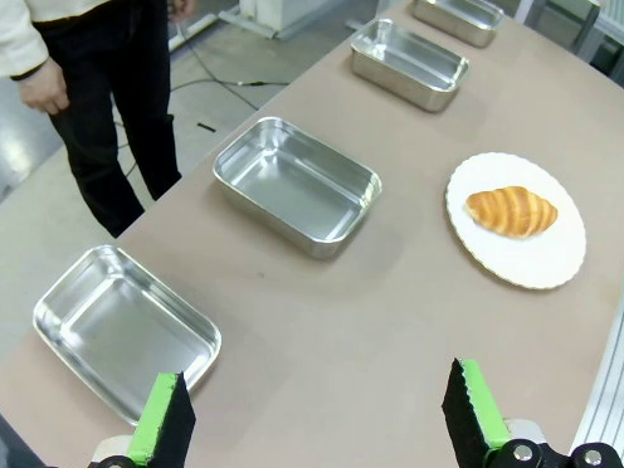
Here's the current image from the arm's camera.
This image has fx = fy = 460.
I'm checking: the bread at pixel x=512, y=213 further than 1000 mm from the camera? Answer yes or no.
no
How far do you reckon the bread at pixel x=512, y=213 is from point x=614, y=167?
~341 mm
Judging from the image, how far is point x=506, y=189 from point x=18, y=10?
~788 mm
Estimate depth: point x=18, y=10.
~563 mm
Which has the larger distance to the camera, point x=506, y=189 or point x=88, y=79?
point x=88, y=79
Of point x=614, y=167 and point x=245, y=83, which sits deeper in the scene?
point x=245, y=83
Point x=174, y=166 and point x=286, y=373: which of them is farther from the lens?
point x=174, y=166
